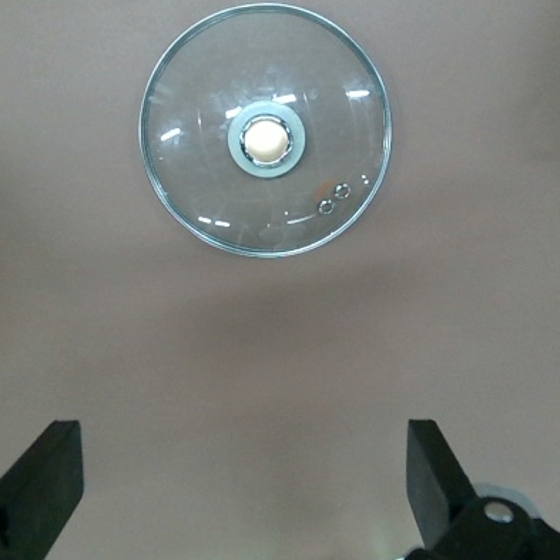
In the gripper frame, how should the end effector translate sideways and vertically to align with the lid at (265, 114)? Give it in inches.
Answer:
0.2 to the left, 5.2 up
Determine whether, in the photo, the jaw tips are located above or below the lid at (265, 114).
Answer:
below
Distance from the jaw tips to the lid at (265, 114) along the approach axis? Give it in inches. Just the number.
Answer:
14.2
